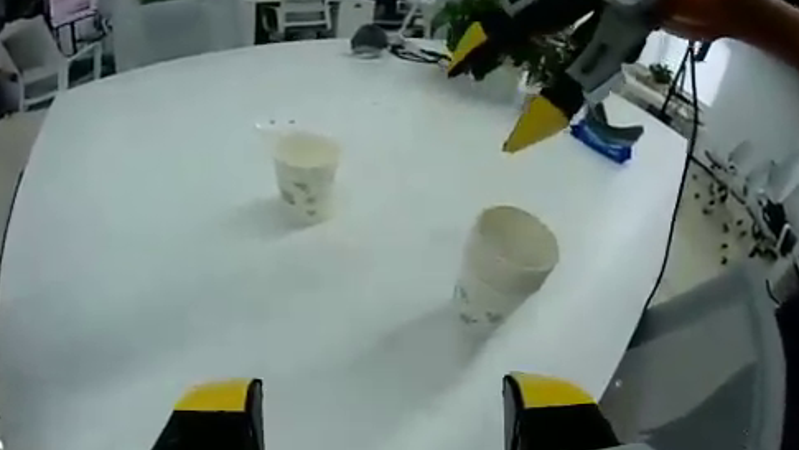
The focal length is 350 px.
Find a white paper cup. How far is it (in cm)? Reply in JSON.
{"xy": [303, 157], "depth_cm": 35.9}
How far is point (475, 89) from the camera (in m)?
0.92
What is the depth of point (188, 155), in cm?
47.4
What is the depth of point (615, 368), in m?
0.30
